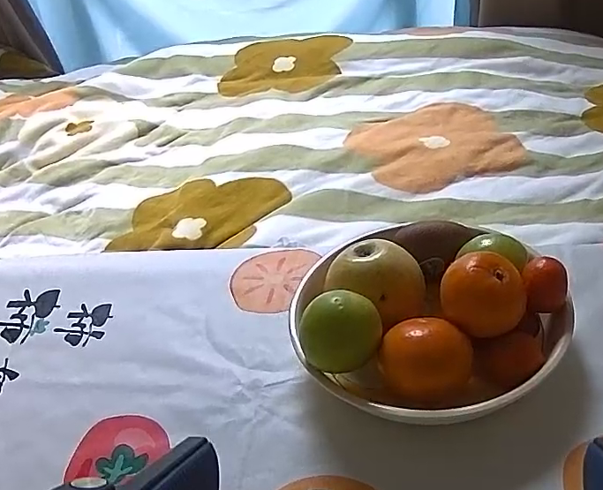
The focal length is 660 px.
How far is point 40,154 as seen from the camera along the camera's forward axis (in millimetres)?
1231

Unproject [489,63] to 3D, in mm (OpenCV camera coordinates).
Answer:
(366, -369, 1245)

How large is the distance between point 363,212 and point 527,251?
0.464 metres

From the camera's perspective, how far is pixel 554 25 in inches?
59.51

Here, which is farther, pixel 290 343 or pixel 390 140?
pixel 390 140

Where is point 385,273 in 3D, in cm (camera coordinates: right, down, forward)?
(5.7, 1.9, 44.4)

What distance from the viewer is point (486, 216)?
0.887 metres

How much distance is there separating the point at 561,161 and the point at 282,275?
606 millimetres

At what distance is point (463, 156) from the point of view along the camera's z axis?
1008 millimetres

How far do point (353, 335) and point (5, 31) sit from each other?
1778 mm

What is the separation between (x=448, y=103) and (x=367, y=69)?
0.216 meters

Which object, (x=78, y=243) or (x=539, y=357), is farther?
(x=78, y=243)

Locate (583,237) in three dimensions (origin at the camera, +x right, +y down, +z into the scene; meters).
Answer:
(0.363, -0.014, 0.800)

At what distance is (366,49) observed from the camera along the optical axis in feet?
4.465

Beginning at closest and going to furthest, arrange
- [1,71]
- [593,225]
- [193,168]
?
[593,225] < [193,168] < [1,71]

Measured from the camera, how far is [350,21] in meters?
1.734

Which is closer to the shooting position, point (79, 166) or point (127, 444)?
point (127, 444)

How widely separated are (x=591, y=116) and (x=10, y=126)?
3.807ft

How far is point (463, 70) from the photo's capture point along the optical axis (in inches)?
48.55

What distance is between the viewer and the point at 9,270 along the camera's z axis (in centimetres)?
62.6

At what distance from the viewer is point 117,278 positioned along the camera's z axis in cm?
59.0

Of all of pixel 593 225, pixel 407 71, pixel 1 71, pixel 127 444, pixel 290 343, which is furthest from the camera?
pixel 1 71

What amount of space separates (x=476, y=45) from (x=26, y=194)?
934mm
